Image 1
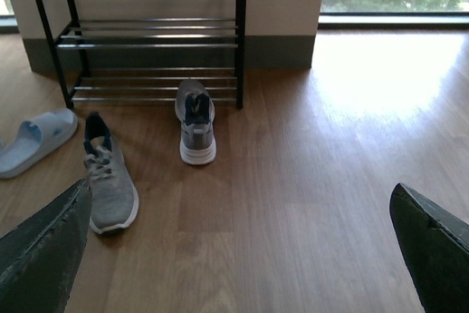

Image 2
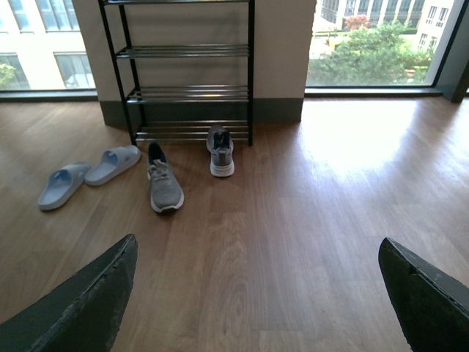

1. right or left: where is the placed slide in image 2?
left
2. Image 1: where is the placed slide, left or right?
left
